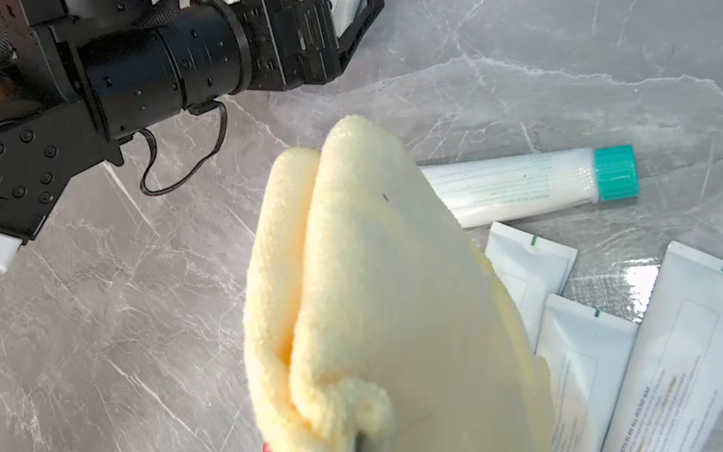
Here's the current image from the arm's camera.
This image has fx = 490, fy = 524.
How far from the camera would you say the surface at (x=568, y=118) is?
31.4 cm
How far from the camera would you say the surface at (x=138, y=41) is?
28.1 cm
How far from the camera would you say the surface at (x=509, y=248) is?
30.3 cm
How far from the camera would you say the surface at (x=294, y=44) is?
31.9 cm
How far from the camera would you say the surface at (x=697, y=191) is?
27.6 cm
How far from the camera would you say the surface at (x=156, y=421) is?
40.8 cm
